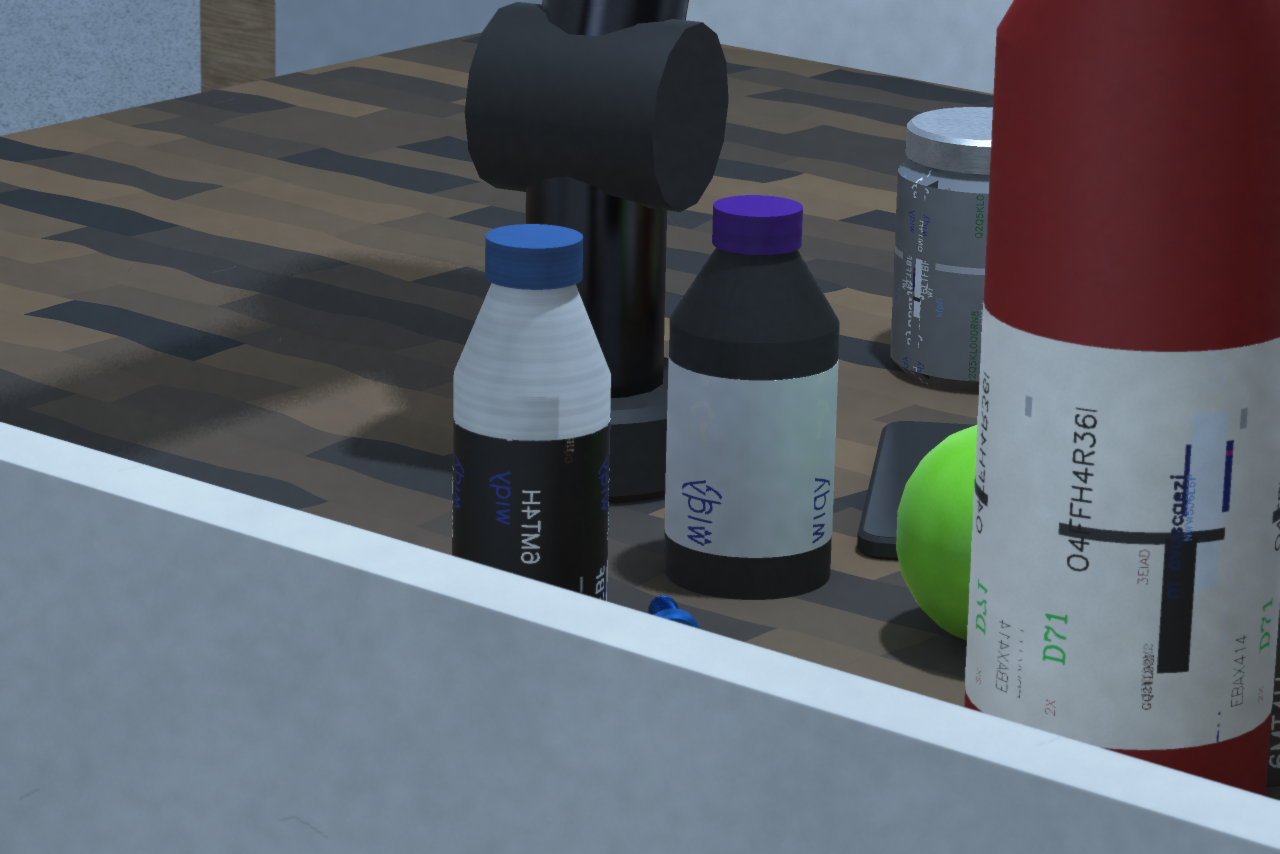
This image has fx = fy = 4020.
Query: Is the surface at <24, 470> nearer to the point the photo was taken from than the surface at <1082, 409>?
Result: yes
Query: How far from the camera would you say the surface at <1035, 441> is? Round it. Tell me briefly.
Result: About 110 centimetres from the camera.
Query: How distant is the surface at <1220, 521> from the bottle at pixel <751, 413>? Round it. Tell me briefly.
Result: Close to 26 centimetres.
Query: If I'm looking through this camera, how far away is the bottle at pixel <751, 413>? Round it. Tell me briefly.
Result: Somewhere near 133 centimetres.
Query: Distance of the surface at <189, 237> from the lens? Round it. Tell me briefly.
Result: Looks like 179 centimetres.
Query: From where this photo was taken, how far away is the surface at <579, 363>? Round it. Tell me briefly.
Result: Approximately 123 centimetres.
Query: Between the surface at <1082, 409> and the surface at <1035, 441>, what's the distance? Round it. Tell me briefly.
Result: Approximately 2 centimetres.
